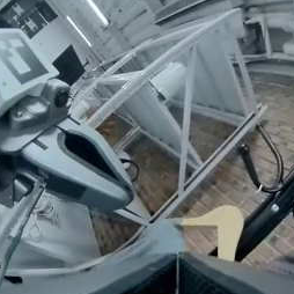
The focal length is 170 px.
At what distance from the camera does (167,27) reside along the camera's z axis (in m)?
2.013

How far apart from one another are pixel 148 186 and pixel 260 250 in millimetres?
817

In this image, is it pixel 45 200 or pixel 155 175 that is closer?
pixel 45 200

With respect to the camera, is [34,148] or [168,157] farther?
[168,157]

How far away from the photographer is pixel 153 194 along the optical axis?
1141 mm

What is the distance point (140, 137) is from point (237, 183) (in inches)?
42.89

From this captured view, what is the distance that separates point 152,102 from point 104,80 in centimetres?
58.6

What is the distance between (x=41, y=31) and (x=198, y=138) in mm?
5920

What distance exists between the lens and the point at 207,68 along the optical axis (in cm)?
92.5

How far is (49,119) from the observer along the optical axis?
16.5 centimetres

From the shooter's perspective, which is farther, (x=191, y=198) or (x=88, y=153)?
(x=191, y=198)

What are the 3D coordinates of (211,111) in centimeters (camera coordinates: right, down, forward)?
(47.2, -27.1, 124.1)

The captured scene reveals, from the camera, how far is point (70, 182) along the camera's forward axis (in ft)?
0.442

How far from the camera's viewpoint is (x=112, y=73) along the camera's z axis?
1.399 meters

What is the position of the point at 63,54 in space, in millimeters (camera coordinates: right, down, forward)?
(-1381, -1479, 2638)

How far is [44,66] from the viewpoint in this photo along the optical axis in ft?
0.541

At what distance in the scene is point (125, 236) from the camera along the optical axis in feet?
3.441
